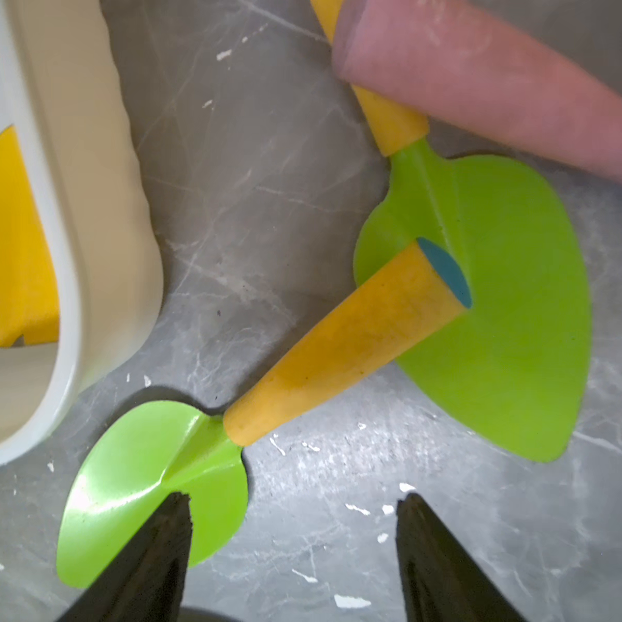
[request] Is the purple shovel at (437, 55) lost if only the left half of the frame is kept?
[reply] yes
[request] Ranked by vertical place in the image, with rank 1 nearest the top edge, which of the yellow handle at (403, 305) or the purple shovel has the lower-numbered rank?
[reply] the purple shovel
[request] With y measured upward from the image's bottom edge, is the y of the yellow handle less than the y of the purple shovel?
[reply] yes
